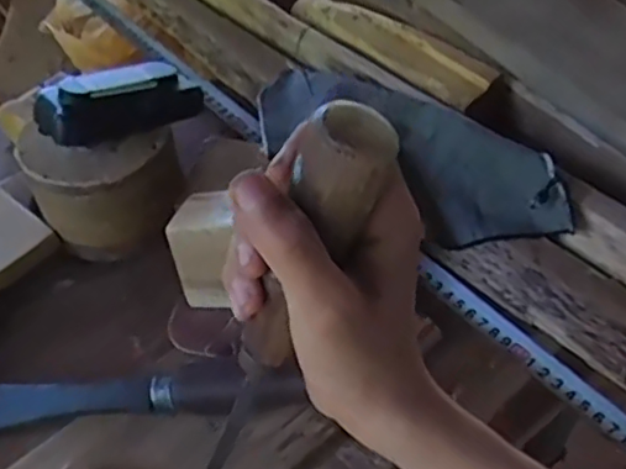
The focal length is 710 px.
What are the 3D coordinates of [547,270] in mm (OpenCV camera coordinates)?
(150, 23, 449)

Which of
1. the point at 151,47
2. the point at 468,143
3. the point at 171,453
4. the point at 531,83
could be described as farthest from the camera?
the point at 151,47

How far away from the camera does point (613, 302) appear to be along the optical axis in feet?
1.408

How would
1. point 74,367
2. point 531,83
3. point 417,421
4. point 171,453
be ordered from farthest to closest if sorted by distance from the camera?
point 531,83 > point 74,367 > point 171,453 > point 417,421

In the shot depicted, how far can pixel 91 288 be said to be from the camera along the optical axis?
1.597 ft

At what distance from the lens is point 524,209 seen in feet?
1.541

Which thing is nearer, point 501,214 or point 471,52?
point 501,214

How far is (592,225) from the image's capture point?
45.9 centimetres

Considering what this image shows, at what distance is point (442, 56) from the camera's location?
573 mm

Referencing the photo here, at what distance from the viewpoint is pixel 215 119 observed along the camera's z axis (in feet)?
1.975

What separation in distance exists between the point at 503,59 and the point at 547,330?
238 millimetres

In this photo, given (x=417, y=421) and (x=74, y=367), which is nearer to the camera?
(x=417, y=421)

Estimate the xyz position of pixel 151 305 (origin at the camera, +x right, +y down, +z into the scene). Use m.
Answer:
(-0.107, 0.047, 0.469)

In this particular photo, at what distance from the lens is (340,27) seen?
61.7cm

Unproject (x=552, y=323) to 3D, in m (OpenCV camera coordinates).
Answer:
(0.152, 0.057, 0.443)

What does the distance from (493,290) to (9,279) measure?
32.7 centimetres

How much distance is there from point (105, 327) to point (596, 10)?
1.451ft

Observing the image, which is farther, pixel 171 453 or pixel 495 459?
pixel 171 453

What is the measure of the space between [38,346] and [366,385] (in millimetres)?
292

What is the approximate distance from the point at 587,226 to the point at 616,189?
0.256ft

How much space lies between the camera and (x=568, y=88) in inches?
20.18

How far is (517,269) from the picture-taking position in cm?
45.7

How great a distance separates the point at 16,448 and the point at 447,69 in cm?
40.7
